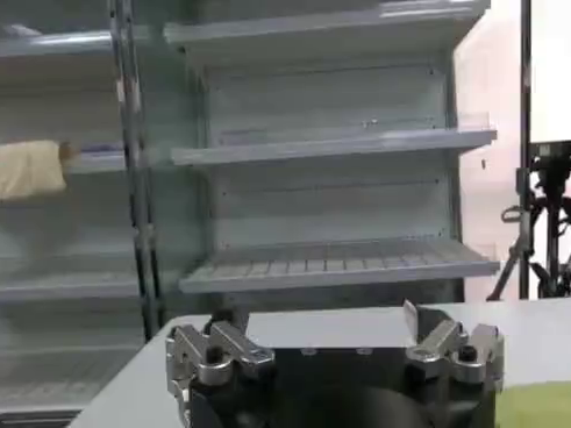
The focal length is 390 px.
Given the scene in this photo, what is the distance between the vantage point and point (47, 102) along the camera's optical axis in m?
1.479

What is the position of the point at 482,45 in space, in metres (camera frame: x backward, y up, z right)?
(-1.416, 0.638, 0.747)

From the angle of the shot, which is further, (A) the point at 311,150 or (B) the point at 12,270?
(B) the point at 12,270

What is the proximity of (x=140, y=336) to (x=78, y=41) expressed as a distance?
103.8cm

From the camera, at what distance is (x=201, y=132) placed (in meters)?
1.420

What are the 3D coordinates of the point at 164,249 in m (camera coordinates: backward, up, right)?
(-1.058, -0.096, -0.326)

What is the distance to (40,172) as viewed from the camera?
1099 mm

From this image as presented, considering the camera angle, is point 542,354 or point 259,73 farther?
point 259,73

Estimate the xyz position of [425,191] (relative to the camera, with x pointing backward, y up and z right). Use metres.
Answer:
(-1.375, 0.083, 0.510)

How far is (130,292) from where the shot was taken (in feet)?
3.515

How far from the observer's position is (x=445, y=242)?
1.298m

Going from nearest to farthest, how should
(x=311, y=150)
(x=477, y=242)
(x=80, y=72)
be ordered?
1. (x=311, y=150)
2. (x=80, y=72)
3. (x=477, y=242)

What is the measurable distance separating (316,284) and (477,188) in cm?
75.9

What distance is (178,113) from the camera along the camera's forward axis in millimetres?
1205

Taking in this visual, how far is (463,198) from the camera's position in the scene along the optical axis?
54.84 inches

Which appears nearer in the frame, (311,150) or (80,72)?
(311,150)

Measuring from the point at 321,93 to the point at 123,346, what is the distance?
122.2 cm

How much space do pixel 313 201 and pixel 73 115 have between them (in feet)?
3.131

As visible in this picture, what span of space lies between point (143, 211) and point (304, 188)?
1.989 ft

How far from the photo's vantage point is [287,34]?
41.32 inches

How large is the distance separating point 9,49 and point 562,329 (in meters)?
1.408

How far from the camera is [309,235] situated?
1422mm

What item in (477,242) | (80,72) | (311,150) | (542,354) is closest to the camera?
(542,354)
